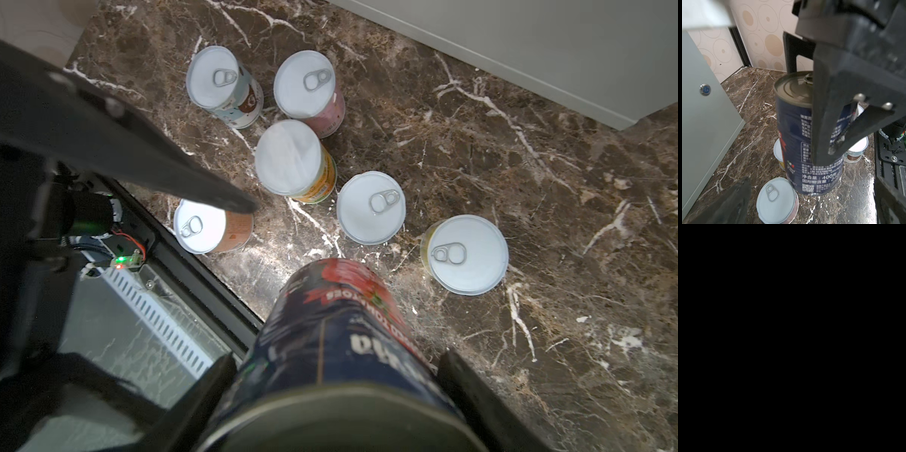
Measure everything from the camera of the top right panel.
The lateral move that lines the hand up with the dark-blue can at (x=805, y=139) is 4 millimetres left.
From the lens, the dark-blue can at (x=805, y=139) is about 95 millimetres away.
